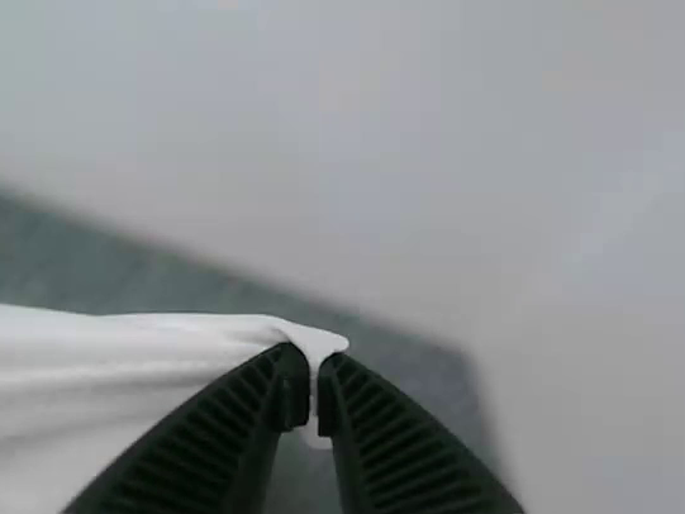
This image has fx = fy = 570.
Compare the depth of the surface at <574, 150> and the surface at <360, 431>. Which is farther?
surface at <574, 150>

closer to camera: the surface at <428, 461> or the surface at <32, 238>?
surface at <428, 461>

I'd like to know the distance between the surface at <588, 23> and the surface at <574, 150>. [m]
0.131

